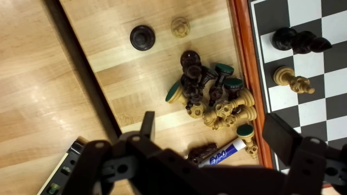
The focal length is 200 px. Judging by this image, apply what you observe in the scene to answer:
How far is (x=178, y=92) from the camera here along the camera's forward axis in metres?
0.285

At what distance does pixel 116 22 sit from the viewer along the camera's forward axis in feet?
0.940

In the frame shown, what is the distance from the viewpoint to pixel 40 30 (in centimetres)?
29.1

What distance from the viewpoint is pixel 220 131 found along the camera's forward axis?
343mm

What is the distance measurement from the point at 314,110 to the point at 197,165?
8.02 inches

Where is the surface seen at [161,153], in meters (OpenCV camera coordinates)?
(-0.006, 0.026, 0.093)

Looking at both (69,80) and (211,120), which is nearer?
(211,120)

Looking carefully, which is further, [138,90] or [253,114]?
[138,90]

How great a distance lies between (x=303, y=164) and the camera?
0.288 feet

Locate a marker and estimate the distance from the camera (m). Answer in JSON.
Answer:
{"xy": [220, 155], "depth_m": 0.340}

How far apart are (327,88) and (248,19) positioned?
158 mm

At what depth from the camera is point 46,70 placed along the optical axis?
0.313 metres

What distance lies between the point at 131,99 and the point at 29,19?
0.605ft

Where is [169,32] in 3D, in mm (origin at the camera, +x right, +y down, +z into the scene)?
(-6, -95, 290)

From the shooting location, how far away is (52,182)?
0.372m

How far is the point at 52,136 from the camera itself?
0.355 m

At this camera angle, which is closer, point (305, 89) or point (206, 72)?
point (305, 89)

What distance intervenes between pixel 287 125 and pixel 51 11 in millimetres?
328
